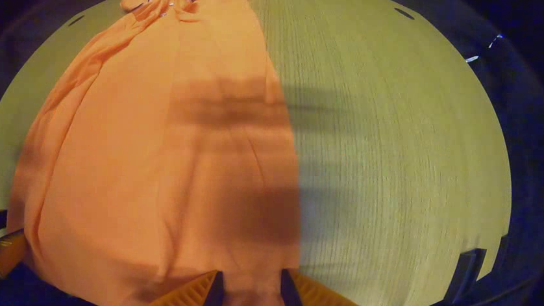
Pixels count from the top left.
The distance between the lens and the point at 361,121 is 15.7 centimeters.
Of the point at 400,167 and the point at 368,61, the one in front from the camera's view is the point at 400,167.
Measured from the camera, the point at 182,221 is 12.2 centimeters away.
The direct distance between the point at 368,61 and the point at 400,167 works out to 12.9 centimeters.
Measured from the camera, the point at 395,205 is 13.8 centimeters away.
